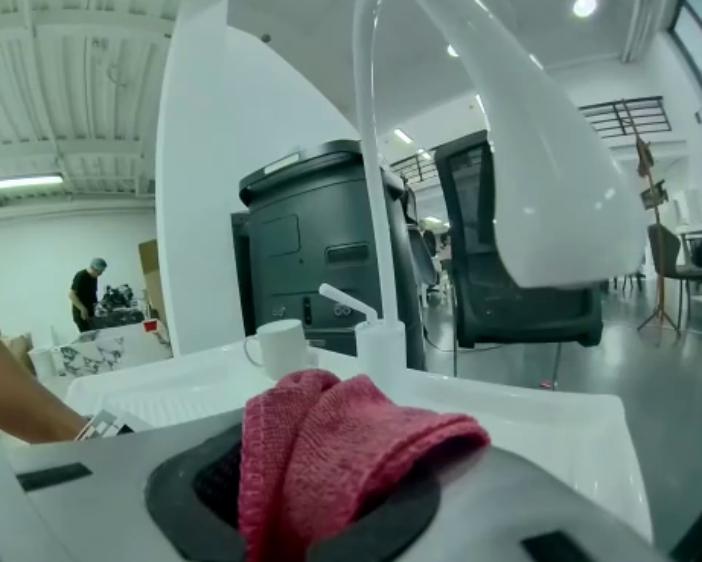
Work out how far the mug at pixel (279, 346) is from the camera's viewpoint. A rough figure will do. Approximately 14 inches
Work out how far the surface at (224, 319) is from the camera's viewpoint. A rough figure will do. Approximately 28 inches
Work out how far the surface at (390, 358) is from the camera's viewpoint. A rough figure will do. Approximately 10 inches
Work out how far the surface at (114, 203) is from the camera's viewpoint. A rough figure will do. Approximately 88 inches
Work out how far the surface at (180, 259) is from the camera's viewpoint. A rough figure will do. Approximately 24 inches
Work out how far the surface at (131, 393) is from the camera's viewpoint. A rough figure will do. Approximately 12 inches
